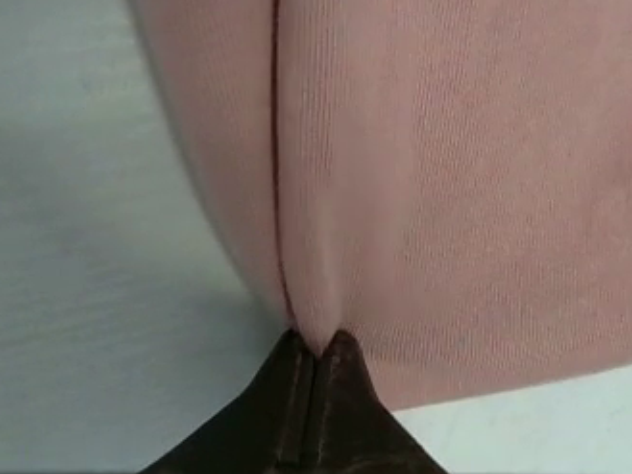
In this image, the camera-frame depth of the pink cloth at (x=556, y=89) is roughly 13.6 centimetres.
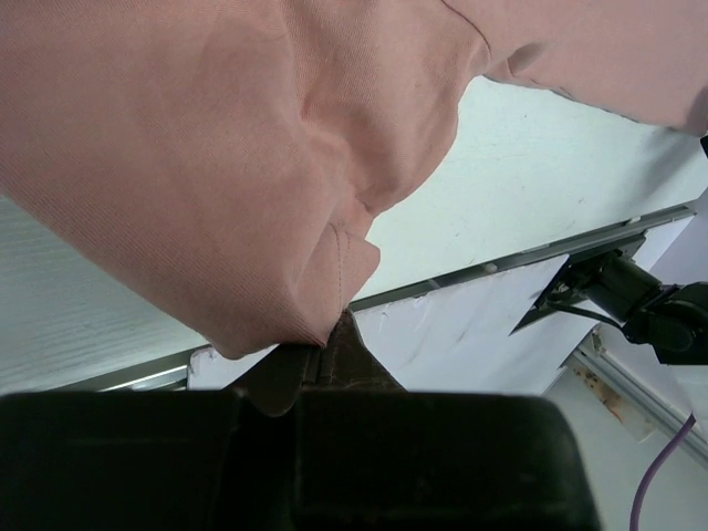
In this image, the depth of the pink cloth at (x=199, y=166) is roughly 13.1 centimetres.
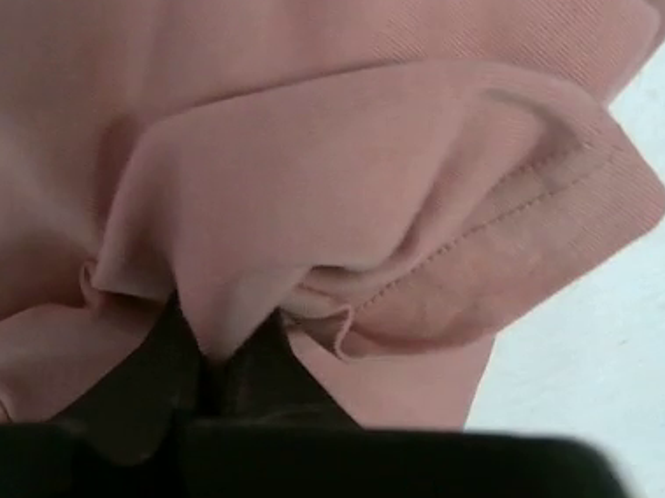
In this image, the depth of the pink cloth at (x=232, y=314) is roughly 11.3 centimetres.
